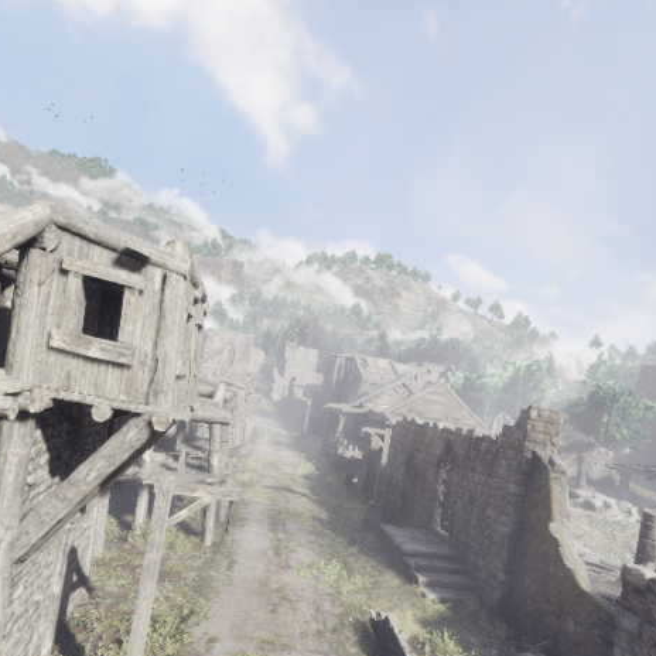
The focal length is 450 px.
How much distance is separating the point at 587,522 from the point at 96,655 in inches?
997

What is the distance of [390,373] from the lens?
54008 mm

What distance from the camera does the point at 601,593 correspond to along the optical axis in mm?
14020

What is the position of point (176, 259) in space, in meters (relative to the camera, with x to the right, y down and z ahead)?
(-2.65, -1.14, 8.04)

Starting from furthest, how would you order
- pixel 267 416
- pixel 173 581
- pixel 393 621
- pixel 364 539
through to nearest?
pixel 267 416, pixel 364 539, pixel 173 581, pixel 393 621

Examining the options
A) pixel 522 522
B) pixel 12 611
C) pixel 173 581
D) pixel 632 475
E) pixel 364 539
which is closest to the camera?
pixel 12 611

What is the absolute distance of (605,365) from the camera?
61.1 metres

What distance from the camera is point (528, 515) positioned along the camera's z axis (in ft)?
45.7

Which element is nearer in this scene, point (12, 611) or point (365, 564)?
point (12, 611)

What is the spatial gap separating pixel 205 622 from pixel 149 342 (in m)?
7.89

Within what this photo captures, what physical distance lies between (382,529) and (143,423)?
14611 millimetres

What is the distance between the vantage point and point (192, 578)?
1304cm

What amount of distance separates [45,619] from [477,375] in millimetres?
42937

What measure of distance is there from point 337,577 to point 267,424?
142 feet

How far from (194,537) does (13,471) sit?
10.2 m

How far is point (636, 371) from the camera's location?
67.2m

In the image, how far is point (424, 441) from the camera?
21.7 meters

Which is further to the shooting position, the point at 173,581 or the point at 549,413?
the point at 549,413

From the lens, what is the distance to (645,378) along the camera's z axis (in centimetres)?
3927

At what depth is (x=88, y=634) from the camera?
9905 mm

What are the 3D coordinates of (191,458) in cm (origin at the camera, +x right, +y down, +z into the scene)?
(-622, 607, 2007)

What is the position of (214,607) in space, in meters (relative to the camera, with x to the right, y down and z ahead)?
(-3.07, 7.59, 11.49)

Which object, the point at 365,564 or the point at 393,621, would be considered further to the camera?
the point at 365,564
